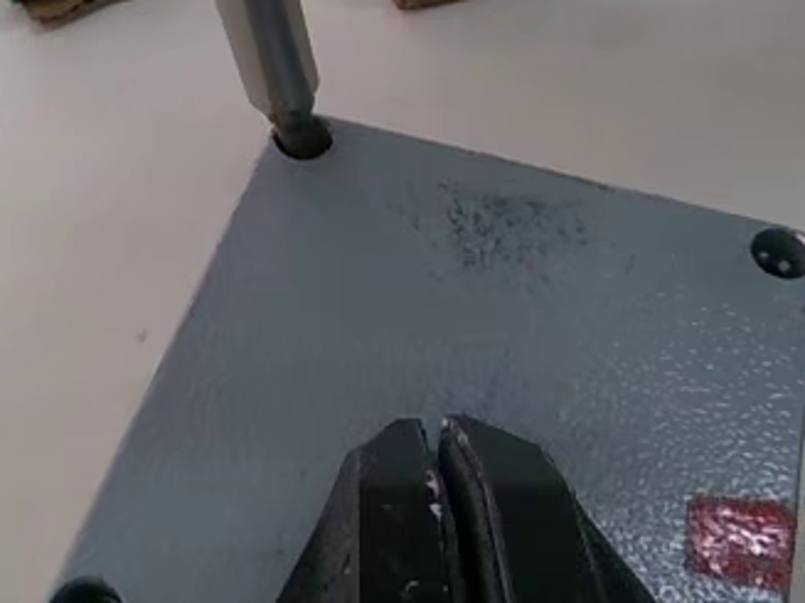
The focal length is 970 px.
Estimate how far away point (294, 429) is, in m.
0.109
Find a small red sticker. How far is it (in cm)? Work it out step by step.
Pixel: (742, 537)
Edge pixels: (688, 537), (793, 547)
Size in pixels = √((793 - 688)² + (547 - 537)²) = 105 px
Real size ≈ 1.1 cm
Distance = focal length · real size / size in pixels = 970 · 1.1 / 105 = 10.2 cm
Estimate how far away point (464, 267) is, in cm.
11.9
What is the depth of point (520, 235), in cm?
12.1
